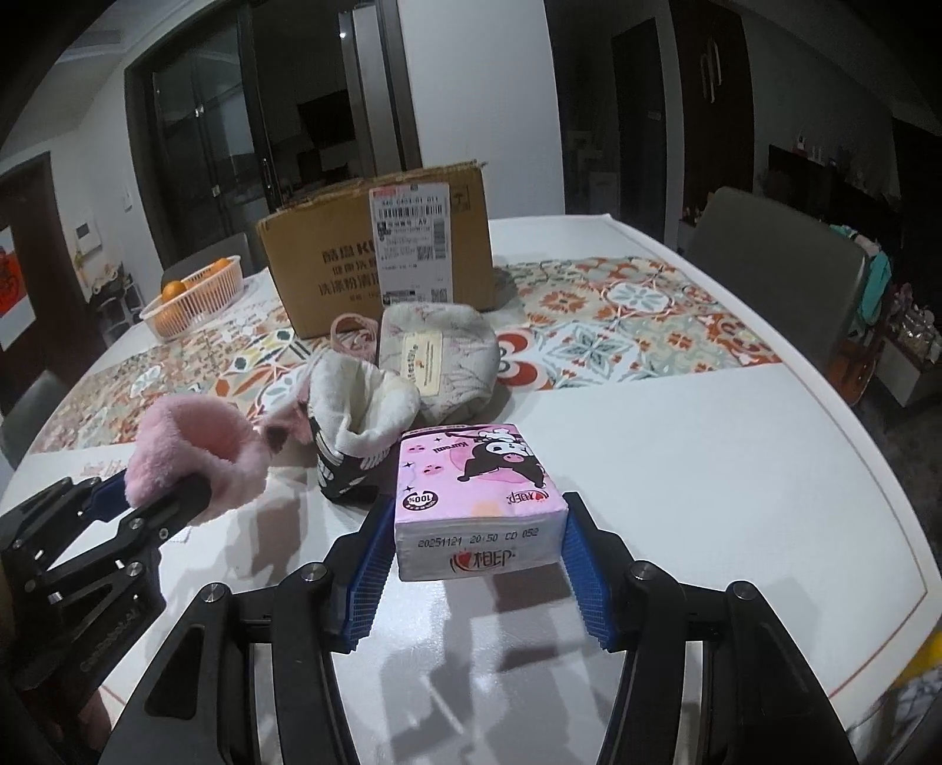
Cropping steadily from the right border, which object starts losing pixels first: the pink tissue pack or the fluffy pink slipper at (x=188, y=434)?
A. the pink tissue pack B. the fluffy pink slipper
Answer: A
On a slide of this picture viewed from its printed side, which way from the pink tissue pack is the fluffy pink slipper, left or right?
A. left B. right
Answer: A
